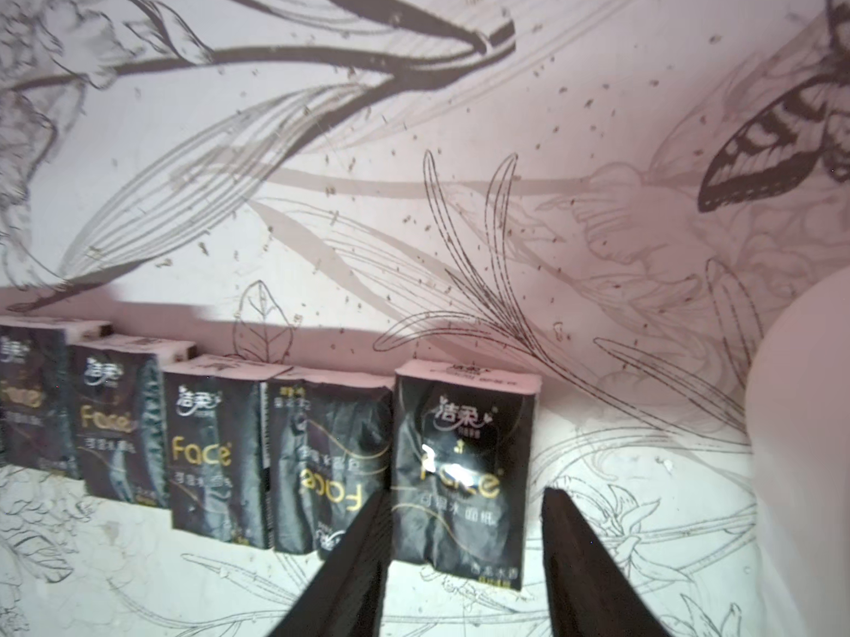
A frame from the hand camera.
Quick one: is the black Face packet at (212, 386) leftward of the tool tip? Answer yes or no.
Yes
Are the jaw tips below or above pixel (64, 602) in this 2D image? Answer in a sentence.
In the 2D image, the jaw tips are above pixel (64, 602).
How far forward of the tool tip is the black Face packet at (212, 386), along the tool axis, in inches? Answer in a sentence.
Projected onto the approach axis, the distance from the fingertips to the black Face packet at (212, 386) comes to 1.8 inches.
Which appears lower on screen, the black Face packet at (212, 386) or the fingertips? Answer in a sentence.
The fingertips are lower in the picture.
